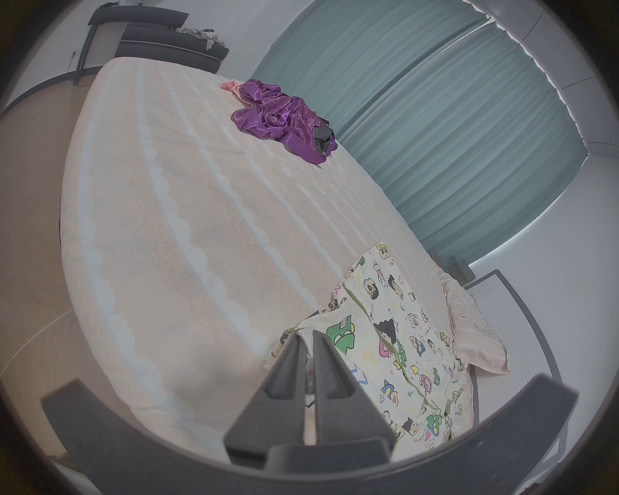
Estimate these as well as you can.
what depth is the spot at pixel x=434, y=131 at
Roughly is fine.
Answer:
101 centimeters
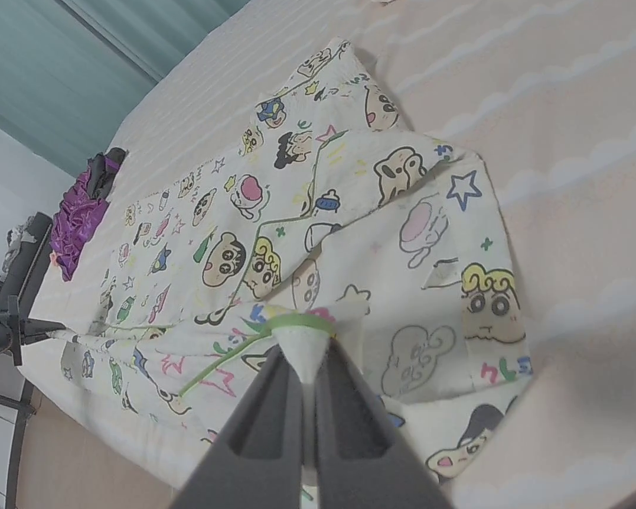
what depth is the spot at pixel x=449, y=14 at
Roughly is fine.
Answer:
25 centimeters
